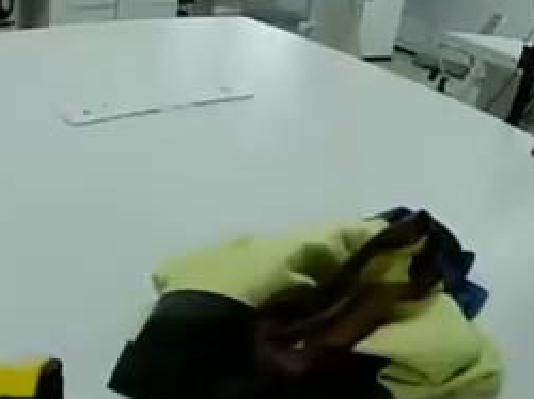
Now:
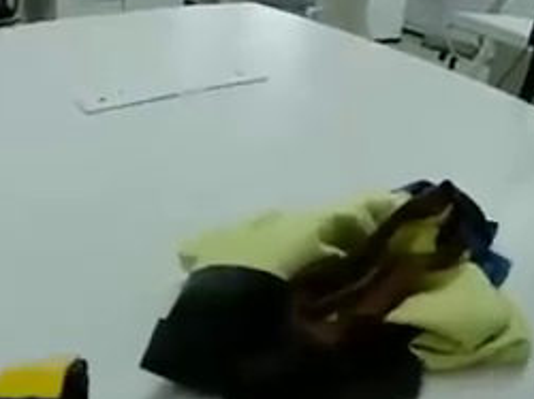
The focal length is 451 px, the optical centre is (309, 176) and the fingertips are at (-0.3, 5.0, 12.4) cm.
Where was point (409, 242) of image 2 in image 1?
[381, 271]
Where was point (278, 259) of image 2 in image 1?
[247, 286]
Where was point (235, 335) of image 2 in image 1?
[201, 360]
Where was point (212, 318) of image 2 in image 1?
[179, 343]
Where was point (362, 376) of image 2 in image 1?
out of view
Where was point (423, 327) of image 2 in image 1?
[391, 358]
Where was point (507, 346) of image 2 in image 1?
[477, 378]
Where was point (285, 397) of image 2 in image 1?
out of view
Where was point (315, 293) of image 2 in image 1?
[283, 321]
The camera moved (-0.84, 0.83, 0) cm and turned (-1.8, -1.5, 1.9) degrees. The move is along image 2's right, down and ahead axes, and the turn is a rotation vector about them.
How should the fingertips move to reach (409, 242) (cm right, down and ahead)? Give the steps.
Same point in image 1: (381, 271)
Lens distortion: small
Without the rotation = (381, 271) rotated by (1.8, 1.5, -1.9) degrees = (396, 254)
Parallax in x = 396 - 409 = -13 px
Pixels from centre = 396 - 309 = 87 px
Depth = (focal length × move right - pixels from centre × move ahead) / parallax = (451 × (-0.84) - 87 × 0) / (-13) = (-378.84 - 0) / (-13) = -378.84 / (-13) = 29.1 cm
Right of the camera ≈ 6.6 cm
Down from the camera ≈ 4.4 cm
Offset = (right, down, depth) - fingertips = (6.6, 4.4, 29.1) - (-0.3, 5.0, 12.4) = (6.9, -0.6, 16.7) cm
Between the fingers? no
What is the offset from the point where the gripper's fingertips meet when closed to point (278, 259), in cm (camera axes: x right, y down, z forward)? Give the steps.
Same point in image 1: (247, 286)
Lens distortion: too large to triangulate
Estimated depth ≈ 24.6 cm
Right of the camera = (x - centre x) × depth / focal length = (278 - 309) × 24.6 / 451 = -1.7 cm
Down from the camera = (y - centre y) × depth / focal length = (259 - 176) × 24.6 / 451 = 4.5 cm
Offset = (right, down, depth) - fingertips = (-1.7, 4.5, 24.6) - (-0.3, 5.0, 12.4) = (-1.4, -0.5, 12.2) cm
Between the fingers? no
